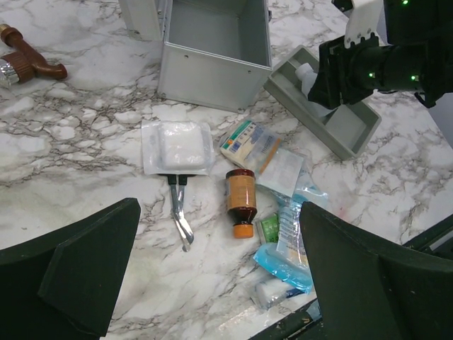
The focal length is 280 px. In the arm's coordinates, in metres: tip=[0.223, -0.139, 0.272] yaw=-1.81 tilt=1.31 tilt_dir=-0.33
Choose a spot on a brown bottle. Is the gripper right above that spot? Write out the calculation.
Brown bottle: pixel (241, 197)
Going straight down, the gripper lands at: (163, 261)
Offset right in the image: about 0.099 m
Offset up in the image: about 0.088 m
Image right, in the arm's axes = (cos(yaw), sin(yaw)) = (cos(-1.81), sin(-1.81)) = (-0.237, -0.972)
Image up, in the arm's axes = (-sin(yaw), cos(yaw)) = (0.972, -0.237)
Move = offset right * image right + offset up * image up = 0.099 * (-0.237, -0.972) + 0.088 * (0.972, -0.237) = (0.062, -0.117) m
Goal = tip + move = (0.223, -0.139) + (0.062, -0.117) = (0.285, -0.256) m
Length of the move = sqrt(0.062^2 + (-0.117)^2) = 0.132 m
Lined up (within 0.02 m)? 0.132 >= 0.02, so no
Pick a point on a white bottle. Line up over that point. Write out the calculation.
White bottle: pixel (307, 76)
Going straight down, the gripper lands at: (163, 261)
Offset right in the image: about 0.228 m
Offset up in the image: about 0.336 m
Image right, in the arm's axes = (cos(yaw), sin(yaw)) = (cos(-1.81), sin(-1.81)) = (-0.237, -0.972)
Image up, in the arm's axes = (-sin(yaw), cos(yaw)) = (0.972, -0.237)
Move = offset right * image right + offset up * image up = 0.228 * (-0.237, -0.972) + 0.336 * (0.972, -0.237) = (0.273, -0.301) m
Goal = tip + move = (0.223, -0.139) + (0.273, -0.301) = (0.496, -0.440) m
Length of the move = sqrt(0.273^2 + (-0.301)^2) = 0.406 m
Lined up already (within 0.02 m)? 0.406 >= 0.02, so no
